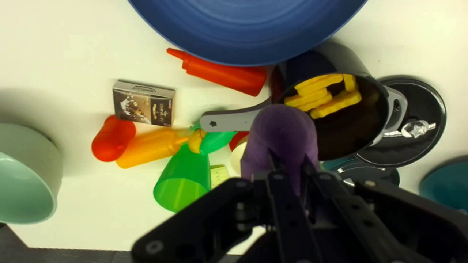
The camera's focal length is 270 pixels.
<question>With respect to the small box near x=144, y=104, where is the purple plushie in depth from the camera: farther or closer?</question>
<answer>closer</answer>
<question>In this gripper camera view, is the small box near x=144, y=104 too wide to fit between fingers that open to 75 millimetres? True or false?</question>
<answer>false</answer>
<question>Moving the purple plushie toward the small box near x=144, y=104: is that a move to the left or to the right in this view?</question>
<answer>left</answer>
